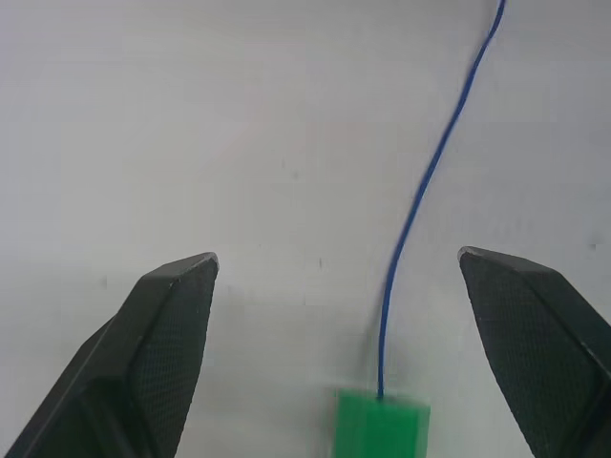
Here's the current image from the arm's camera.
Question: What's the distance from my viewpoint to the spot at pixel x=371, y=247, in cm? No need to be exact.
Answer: 15 cm

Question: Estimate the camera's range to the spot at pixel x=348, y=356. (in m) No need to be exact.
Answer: 0.14 m

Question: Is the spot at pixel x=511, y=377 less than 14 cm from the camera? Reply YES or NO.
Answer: YES

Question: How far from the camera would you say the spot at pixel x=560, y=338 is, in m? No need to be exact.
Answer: 0.06 m

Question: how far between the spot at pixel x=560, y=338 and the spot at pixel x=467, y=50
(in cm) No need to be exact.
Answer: 16 cm

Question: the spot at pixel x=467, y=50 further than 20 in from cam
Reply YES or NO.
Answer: NO

